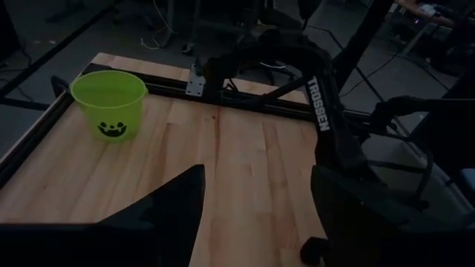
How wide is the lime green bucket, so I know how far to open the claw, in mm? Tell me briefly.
The real-world width of the lime green bucket is close to 141 millimeters.
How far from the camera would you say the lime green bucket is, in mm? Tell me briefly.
Relative to the camera, the lime green bucket sits at a depth of 580 millimeters.
